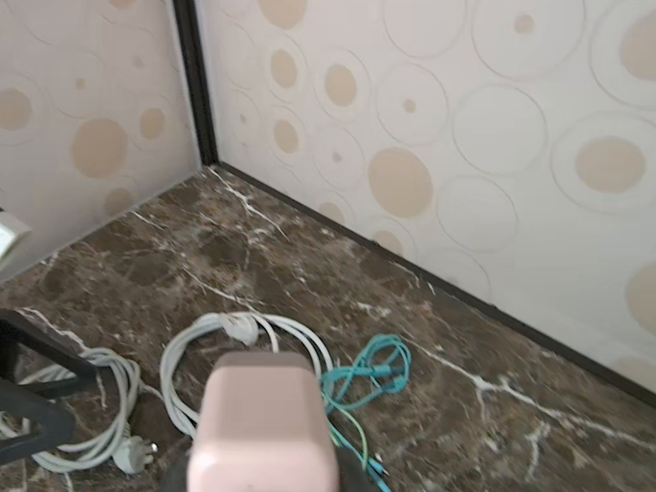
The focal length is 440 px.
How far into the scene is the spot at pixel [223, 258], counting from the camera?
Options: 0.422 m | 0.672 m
0.672 m

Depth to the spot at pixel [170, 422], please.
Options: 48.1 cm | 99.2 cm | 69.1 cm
48.1 cm

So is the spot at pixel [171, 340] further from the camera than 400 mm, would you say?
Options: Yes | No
Yes

